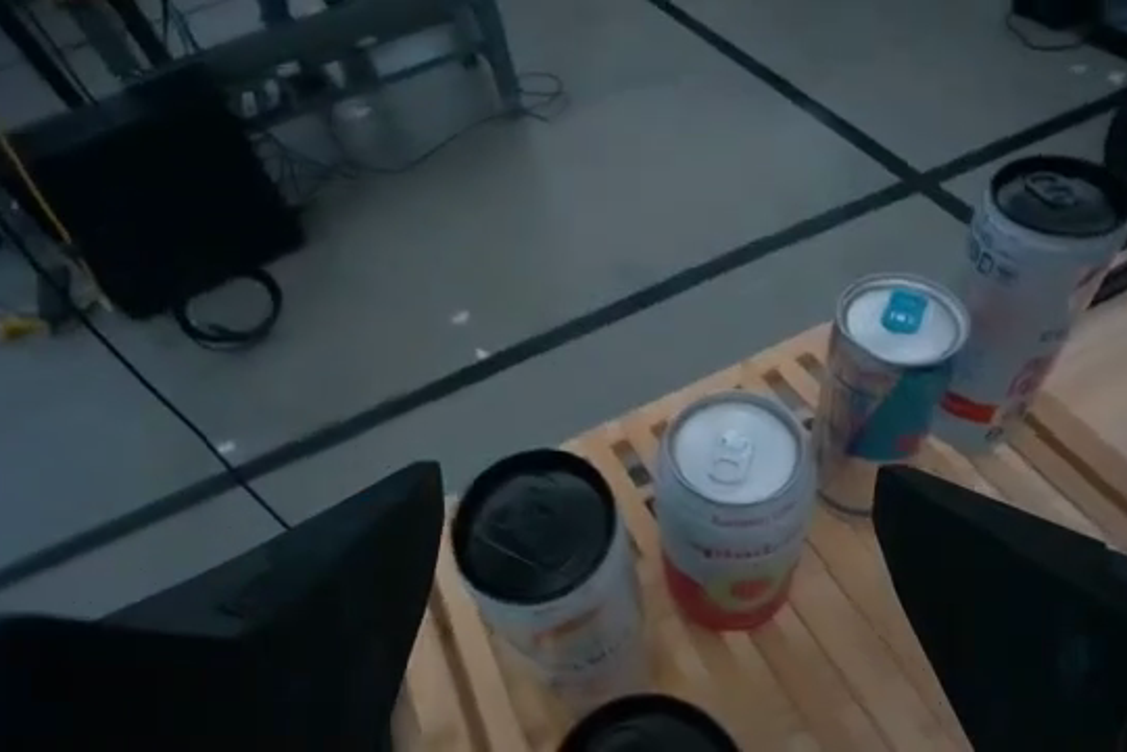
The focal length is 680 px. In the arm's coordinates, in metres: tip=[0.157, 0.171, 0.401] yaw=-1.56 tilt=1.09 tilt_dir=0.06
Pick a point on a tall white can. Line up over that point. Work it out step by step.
Tall white can: pixel (1034, 272)
Going straight down, the gripper lands at: (686, 686)
Offset right in the image ≈ 0.154 m
Offset up in the image ≈ 0.157 m
Image right, in the arm's axes = (cos(yaw), sin(yaw)) = (cos(-1.56), sin(-1.56)) = (0.011, -1.000)
Image up, in the arm's axes = (-sin(yaw), cos(yaw)) = (1.000, 0.011)
Move = offset right × image right + offset up × image up = 0.154 × (0.011, -1.000) + 0.157 × (1.000, 0.011) = (0.159, -0.152) m
New position = tip + move = (0.157, 0.171) + (0.159, -0.152) = (0.316, 0.019) m
Distance to move = √(0.159² + (-0.152)²) = 0.220 m
Lined up already (within 0.02 m)? 0.220 ≥ 0.02, so no
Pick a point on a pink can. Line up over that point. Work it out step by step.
Pink can: pixel (733, 502)
Going straight down, the gripper lands at: (686, 686)
Offset right in the image ≈ 0.022 m
Offset up in the image ≈ 0.073 m
Image right, in the arm's axes = (cos(yaw), sin(yaw)) = (cos(-1.56), sin(-1.56)) = (0.011, -1.000)
Image up, in the arm's axes = (-sin(yaw), cos(yaw)) = (1.000, 0.011)
Move = offset right × image right + offset up × image up = 0.022 × (0.011, -1.000) + 0.073 × (1.000, 0.011) = (0.073, -0.021) m
New position = tip + move = (0.157, 0.171) + (0.073, -0.021) = (0.230, 0.150) m
Distance to move = √(0.073² + (-0.021)²) = 0.076 m
Lined up already (within 0.02 m)? 0.076 ≥ 0.02, so no
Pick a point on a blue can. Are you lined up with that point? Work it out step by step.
Blue can: pixel (898, 387)
Going straight down, the gripper lands at: (686, 686)
Offset right in the image ≈ 0.093 m
Offset up in the image ≈ 0.120 m
Image right, in the arm's axes = (cos(yaw), sin(yaw)) = (cos(-1.56), sin(-1.56)) = (0.011, -1.000)
Image up, in the arm's axes = (-sin(yaw), cos(yaw)) = (1.000, 0.011)
Move = offset right × image right + offset up × image up = 0.093 × (0.011, -1.000) + 0.120 × (1.000, 0.011) = (0.121, -0.092) m
New position = tip + move = (0.157, 0.171) + (0.121, -0.092) = (0.278, 0.079) m
Distance to move = √(0.121² + (-0.092)²) = 0.152 m
Lined up (within 0.02 m)? 0.152 ≥ 0.02, so no
